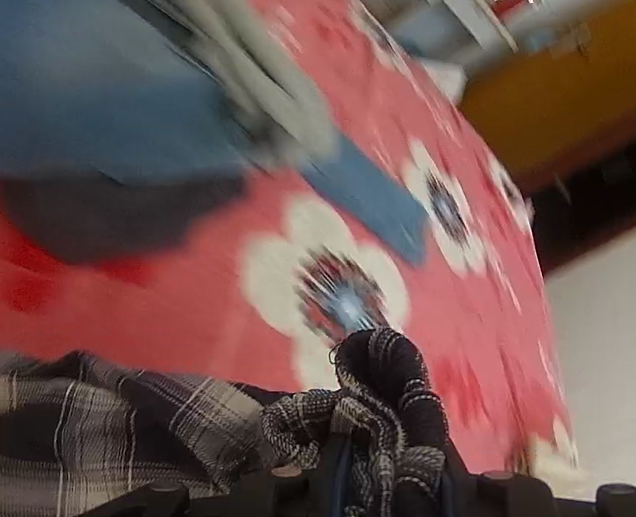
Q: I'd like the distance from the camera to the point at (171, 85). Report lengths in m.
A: About 0.349 m.
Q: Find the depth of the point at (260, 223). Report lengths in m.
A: About 0.506 m.
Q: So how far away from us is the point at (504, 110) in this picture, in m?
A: About 2.222 m.
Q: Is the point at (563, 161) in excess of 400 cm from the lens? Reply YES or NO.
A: NO.
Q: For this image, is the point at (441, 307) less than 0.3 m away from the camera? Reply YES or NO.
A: NO.
